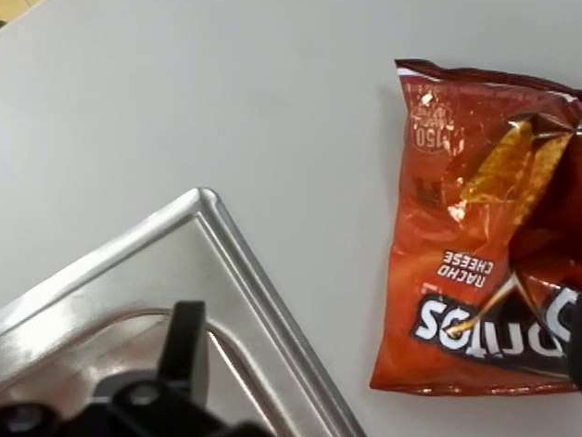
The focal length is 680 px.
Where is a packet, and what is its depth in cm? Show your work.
Position in the image: (540, 173)
Opposite edges: (552, 391), (576, 90)
Apparent size = √((576 - 552)² + (391 - 90)²) = 302 px
Real size ≈ 11.8 cm
Depth = focal length · real size / apparent size = 680 · 11.8 / 302 = 26.6 cm
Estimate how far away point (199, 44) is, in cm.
31.0
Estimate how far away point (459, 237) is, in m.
0.283
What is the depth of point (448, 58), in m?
0.298
